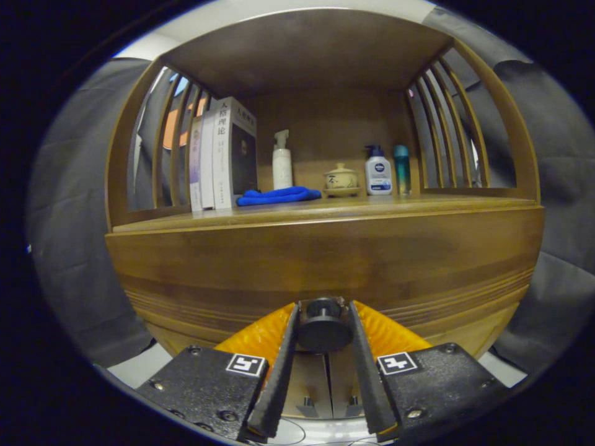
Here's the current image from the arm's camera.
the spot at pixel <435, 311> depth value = 12.8 centimetres
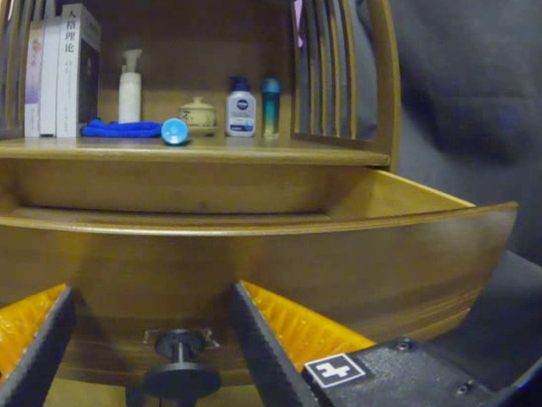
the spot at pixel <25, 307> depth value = 9.5 centimetres
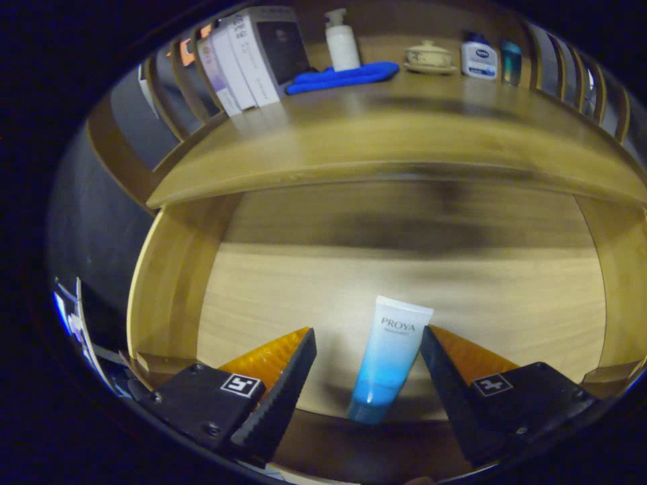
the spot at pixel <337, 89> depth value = 19.0 centimetres
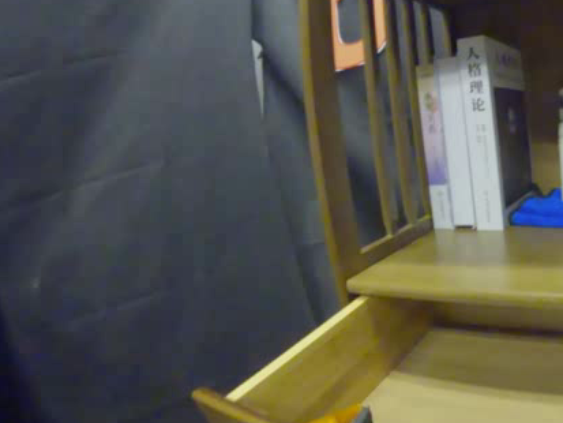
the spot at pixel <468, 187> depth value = 48.8 centimetres
